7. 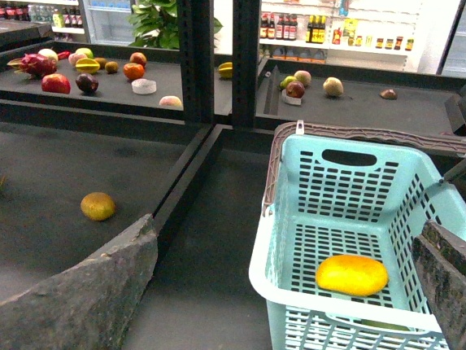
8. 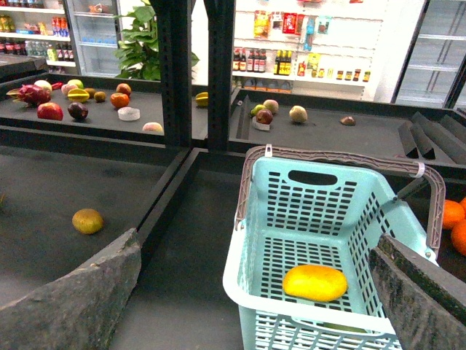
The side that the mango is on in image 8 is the right.
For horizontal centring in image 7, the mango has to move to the left.
